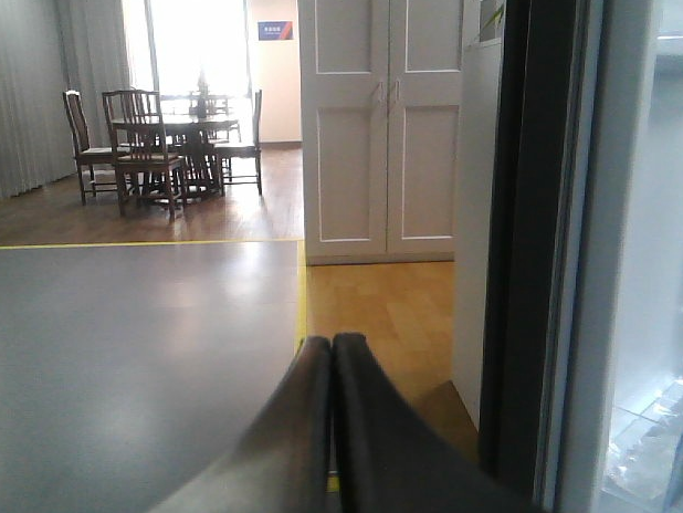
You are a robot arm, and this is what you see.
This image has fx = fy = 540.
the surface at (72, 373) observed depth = 217.3 centimetres
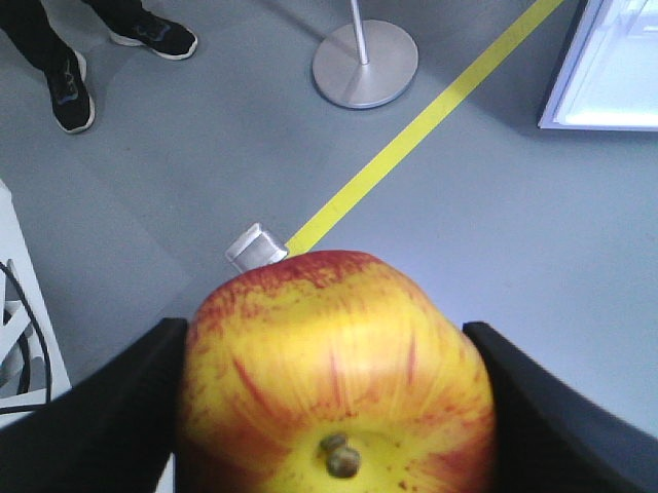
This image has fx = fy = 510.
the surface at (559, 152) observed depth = 119.1 centimetres
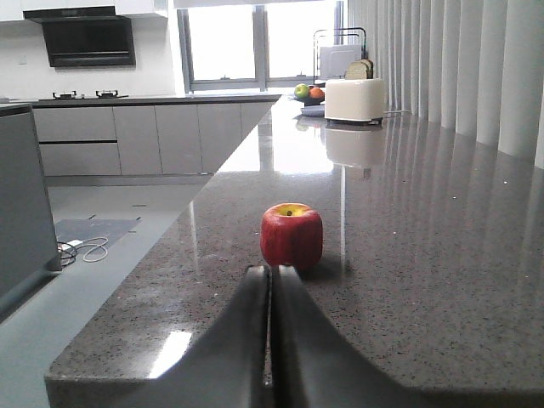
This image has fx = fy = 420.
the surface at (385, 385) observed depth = 7.4 centimetres
